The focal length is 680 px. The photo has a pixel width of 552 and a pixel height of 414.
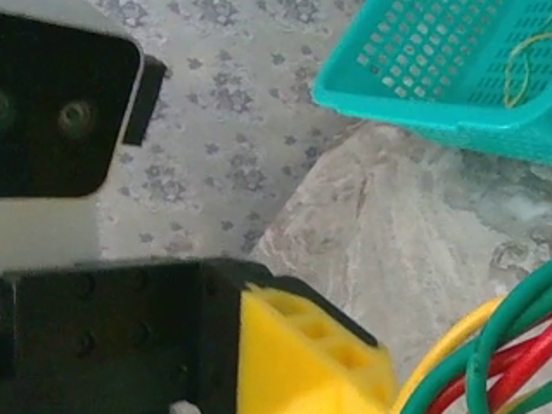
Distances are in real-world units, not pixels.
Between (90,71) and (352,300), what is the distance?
0.404 meters

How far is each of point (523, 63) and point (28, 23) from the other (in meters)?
0.451

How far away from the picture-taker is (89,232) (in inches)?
7.23

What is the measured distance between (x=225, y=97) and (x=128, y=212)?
0.153 meters

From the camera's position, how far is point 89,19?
155 mm

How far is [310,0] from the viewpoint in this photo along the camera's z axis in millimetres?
723

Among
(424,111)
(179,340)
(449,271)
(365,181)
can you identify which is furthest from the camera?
(365,181)

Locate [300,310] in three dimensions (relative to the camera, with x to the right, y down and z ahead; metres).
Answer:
(0.007, 0.028, 0.183)

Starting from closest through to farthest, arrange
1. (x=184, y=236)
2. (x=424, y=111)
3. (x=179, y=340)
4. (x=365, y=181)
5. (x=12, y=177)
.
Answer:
1. (x=12, y=177)
2. (x=179, y=340)
3. (x=424, y=111)
4. (x=365, y=181)
5. (x=184, y=236)

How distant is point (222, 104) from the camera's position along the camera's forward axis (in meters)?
0.722

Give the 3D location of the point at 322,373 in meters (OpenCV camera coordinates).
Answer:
(0.011, 0.040, 0.160)

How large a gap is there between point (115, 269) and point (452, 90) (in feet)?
1.458

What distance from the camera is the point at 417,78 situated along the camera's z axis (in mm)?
558

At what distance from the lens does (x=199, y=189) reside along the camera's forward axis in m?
0.739

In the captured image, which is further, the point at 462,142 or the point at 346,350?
the point at 462,142

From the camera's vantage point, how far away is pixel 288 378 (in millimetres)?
170

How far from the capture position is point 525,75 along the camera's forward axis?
1.655ft

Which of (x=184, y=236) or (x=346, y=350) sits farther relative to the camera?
(x=184, y=236)

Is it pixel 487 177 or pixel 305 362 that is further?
pixel 487 177

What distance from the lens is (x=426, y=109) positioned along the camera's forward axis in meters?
0.399

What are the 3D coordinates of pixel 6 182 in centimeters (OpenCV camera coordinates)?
(-5.8, -0.5, 15.6)

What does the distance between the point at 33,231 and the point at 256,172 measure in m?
0.584

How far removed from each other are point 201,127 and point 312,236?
0.582ft
